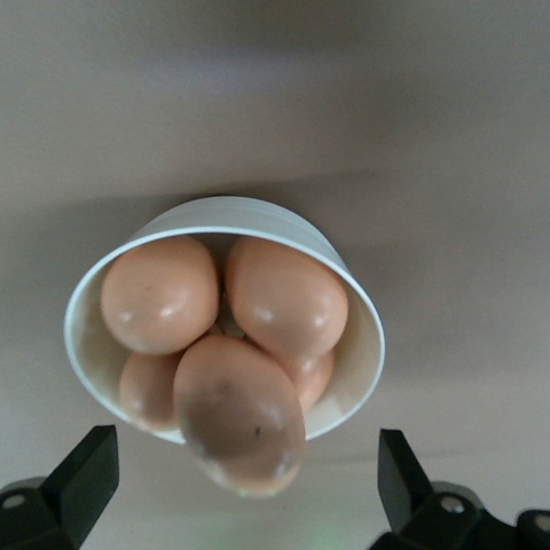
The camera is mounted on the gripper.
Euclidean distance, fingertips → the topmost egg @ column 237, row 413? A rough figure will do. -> 3cm
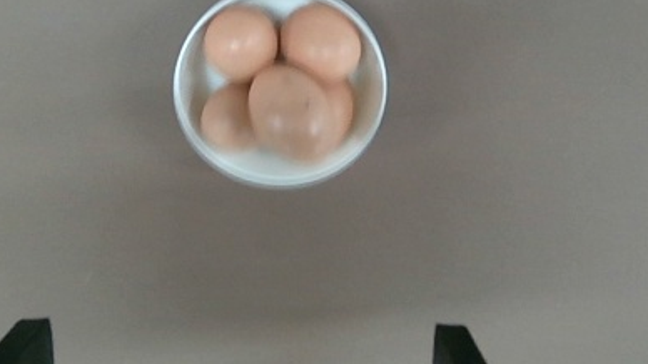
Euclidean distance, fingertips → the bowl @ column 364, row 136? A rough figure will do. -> 22cm
